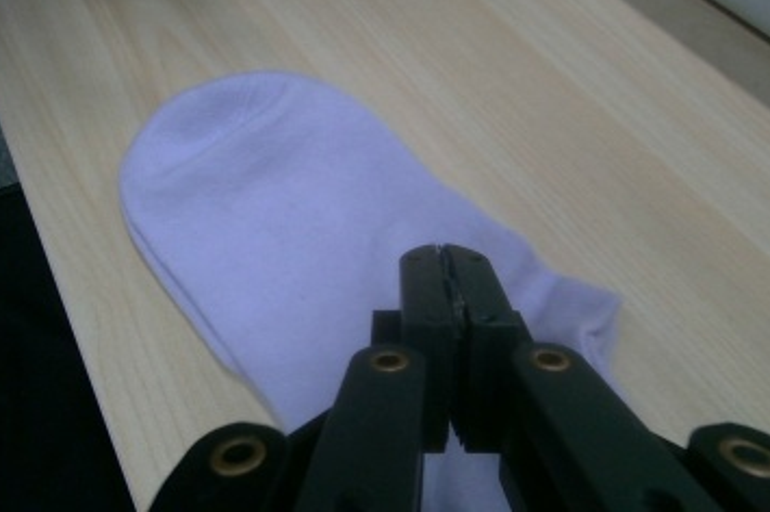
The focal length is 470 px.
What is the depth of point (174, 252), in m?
0.145
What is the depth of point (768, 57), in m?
0.189
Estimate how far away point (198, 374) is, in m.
0.130
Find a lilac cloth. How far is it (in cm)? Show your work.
Position in the image: (283, 200)
Edges: (265, 397), (431, 177)
Size in the image = √((431 − 265)² + (397 − 177)²) = 276 px
Actual size ≈ 8.6 cm
Distance from the camera = focal length × actual size / size in the image = 470 × 8.6 / 276 = 14.6 cm
